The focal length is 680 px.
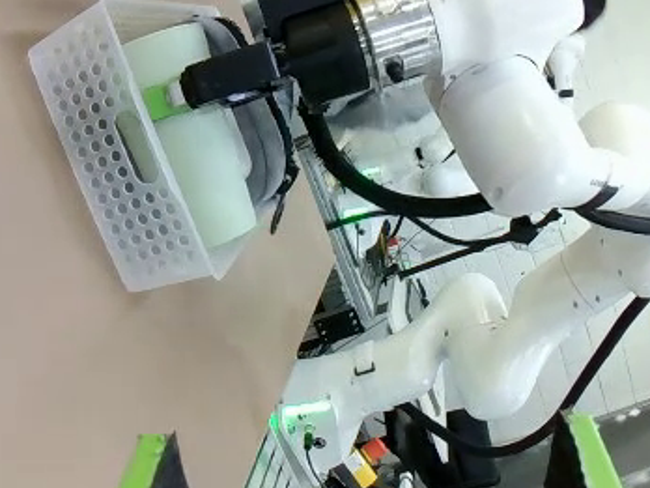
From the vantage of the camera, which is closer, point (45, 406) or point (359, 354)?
point (45, 406)

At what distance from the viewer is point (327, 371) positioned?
1.08 metres

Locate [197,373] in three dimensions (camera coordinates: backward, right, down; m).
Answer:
(-0.548, -0.106, 0.107)

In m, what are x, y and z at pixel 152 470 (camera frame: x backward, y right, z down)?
(-0.116, -0.031, 0.041)

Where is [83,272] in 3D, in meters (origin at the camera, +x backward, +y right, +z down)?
(-0.436, -0.162, 0.019)

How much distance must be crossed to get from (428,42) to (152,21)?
0.24 meters

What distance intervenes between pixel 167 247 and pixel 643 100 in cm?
345.9

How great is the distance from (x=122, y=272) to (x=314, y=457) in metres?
0.69

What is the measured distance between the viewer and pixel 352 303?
85.57 inches

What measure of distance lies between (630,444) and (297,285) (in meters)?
3.65

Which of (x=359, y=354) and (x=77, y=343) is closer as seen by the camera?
(x=77, y=343)

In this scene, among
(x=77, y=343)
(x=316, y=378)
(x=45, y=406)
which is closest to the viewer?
(x=45, y=406)

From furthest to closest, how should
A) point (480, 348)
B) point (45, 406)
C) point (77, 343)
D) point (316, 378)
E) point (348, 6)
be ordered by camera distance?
point (316, 378) → point (480, 348) → point (348, 6) → point (77, 343) → point (45, 406)

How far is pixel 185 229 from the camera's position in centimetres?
44.9

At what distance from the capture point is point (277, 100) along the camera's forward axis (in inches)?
24.85

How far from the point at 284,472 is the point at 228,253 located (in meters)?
0.60

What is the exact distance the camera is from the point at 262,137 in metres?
0.63

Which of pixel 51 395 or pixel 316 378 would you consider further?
pixel 316 378

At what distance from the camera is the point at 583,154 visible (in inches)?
19.55

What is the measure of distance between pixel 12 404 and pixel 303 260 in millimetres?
657

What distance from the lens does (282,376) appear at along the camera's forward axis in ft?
2.44

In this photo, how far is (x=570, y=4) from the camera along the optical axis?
0.47 m

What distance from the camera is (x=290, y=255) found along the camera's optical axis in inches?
36.34
